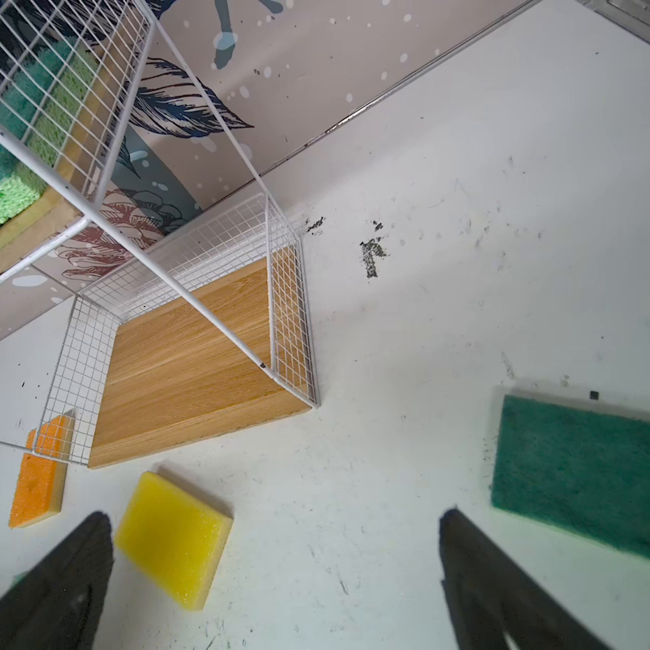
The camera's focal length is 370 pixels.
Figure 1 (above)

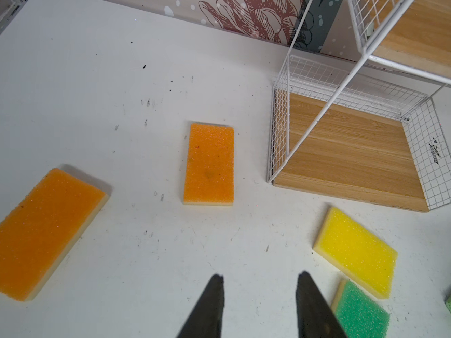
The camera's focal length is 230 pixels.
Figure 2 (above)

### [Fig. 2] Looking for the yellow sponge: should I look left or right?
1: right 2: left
1

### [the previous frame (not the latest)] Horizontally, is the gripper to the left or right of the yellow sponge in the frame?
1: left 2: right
2

